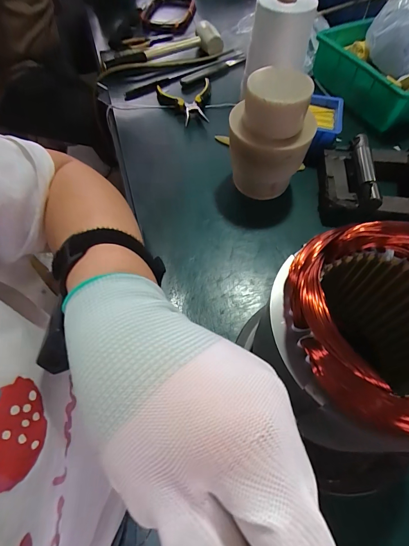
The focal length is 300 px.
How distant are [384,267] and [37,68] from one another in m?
1.092

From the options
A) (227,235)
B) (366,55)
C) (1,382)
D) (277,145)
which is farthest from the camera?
(366,55)

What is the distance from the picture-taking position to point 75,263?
7.43 inches

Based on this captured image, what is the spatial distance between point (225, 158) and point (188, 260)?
0.266 m

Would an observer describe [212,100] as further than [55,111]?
No

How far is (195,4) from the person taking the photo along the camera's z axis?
0.725 meters

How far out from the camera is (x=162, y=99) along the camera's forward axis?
0.602 m

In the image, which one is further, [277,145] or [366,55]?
[366,55]

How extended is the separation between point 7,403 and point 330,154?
0.507m

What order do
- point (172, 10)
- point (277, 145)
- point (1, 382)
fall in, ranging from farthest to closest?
point (172, 10)
point (277, 145)
point (1, 382)

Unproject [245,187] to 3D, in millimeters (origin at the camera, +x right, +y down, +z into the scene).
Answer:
(63, -131, 460)

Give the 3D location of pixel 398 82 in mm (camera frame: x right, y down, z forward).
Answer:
(328, -323, 507)

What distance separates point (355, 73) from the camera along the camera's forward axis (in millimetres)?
549

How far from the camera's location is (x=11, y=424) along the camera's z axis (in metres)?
0.196

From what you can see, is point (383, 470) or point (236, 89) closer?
point (383, 470)

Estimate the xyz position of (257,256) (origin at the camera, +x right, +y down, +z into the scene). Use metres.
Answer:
(0.074, -0.023, 0.420)

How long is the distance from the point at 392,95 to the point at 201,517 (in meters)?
0.625

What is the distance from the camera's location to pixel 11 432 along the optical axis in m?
0.195

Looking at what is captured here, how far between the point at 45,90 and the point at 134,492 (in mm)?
1124

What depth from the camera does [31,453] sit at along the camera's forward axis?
0.691 feet

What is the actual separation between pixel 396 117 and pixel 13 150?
584 mm

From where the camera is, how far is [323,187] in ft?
1.464

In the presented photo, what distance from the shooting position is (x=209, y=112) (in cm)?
58.6
